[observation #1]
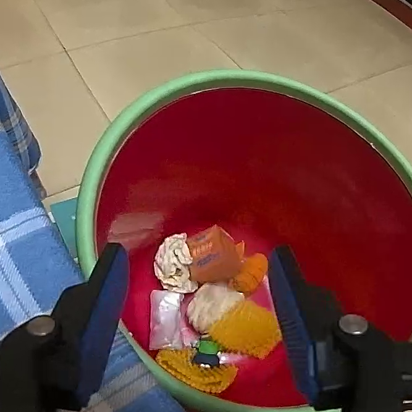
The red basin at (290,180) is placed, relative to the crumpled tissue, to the right in this shot.
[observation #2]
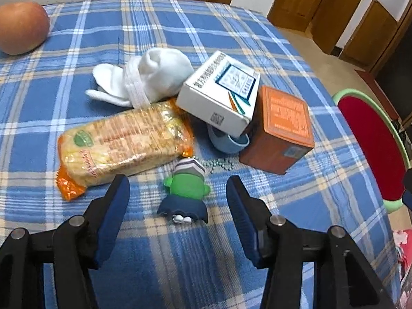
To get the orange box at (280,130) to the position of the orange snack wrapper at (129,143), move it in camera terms 9.9cm left, 0.8cm down and 0.1cm forward.
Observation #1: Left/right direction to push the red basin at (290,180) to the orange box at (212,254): left.
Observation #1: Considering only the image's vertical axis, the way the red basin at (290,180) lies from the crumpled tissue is up.
